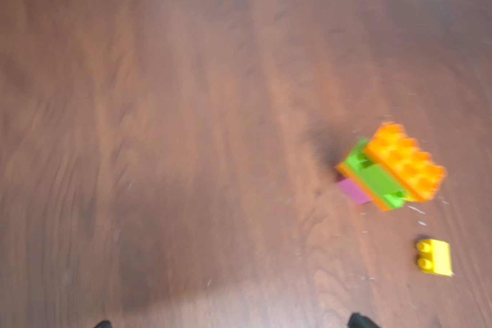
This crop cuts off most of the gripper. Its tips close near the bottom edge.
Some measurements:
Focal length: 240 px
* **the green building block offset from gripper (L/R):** Right 12 centimeters
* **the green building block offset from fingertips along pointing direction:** 17 centimeters
